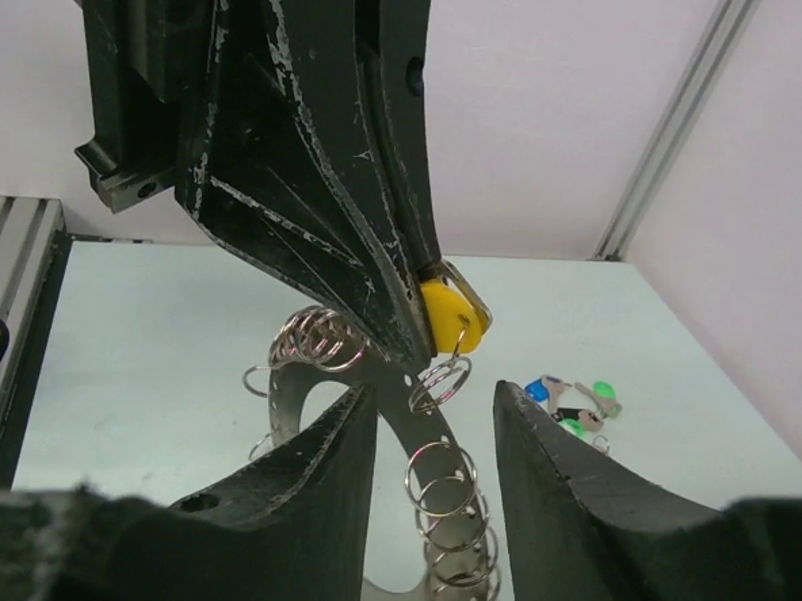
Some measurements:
Measured from the camera, the yellow key located at (x=454, y=318) is 16 cm away.
End to end, the yellow key located at (x=454, y=318) spans about 2 cm.
